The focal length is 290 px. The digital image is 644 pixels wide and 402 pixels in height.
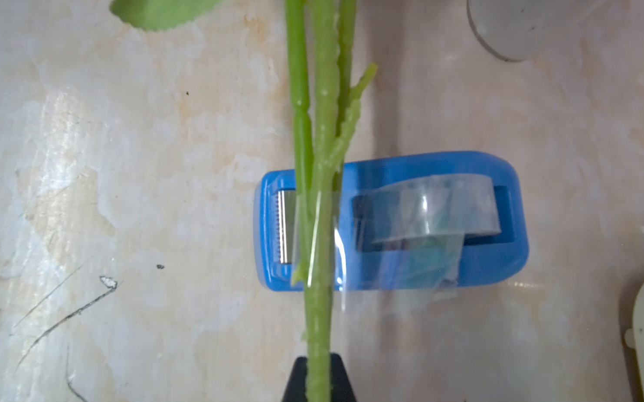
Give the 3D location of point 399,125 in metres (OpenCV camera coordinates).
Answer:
(0.046, -0.042, 0.176)

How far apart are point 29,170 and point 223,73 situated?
95 millimetres

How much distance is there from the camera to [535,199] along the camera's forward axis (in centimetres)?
19.4

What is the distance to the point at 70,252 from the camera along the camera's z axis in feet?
0.410

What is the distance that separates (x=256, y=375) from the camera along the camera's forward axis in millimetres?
136

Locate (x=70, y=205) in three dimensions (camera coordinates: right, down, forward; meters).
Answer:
(-0.111, 0.002, 0.128)

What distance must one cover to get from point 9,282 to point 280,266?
0.114m

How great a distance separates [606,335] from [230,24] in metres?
0.296

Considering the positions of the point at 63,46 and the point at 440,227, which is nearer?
the point at 440,227

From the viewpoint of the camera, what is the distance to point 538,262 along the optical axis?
0.614 ft

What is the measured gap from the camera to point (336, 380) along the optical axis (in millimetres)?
78

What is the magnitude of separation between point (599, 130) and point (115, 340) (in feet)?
1.075

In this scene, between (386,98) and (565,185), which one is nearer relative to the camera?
(386,98)

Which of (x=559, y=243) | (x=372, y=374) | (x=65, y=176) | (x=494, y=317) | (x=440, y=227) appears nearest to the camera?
(x=440, y=227)

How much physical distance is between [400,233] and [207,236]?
0.090 meters

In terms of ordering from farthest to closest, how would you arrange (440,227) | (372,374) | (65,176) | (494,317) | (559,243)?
(559,243) > (494,317) > (372,374) > (65,176) > (440,227)

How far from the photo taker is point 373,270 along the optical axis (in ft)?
0.398

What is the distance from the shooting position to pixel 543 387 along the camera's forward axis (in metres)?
0.174

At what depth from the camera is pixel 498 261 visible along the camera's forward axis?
12.1 centimetres

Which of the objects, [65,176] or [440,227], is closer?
[440,227]

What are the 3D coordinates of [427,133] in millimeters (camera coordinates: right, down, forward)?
(65, -39, 180)

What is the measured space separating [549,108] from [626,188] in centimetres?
8.3

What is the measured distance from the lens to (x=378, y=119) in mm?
173
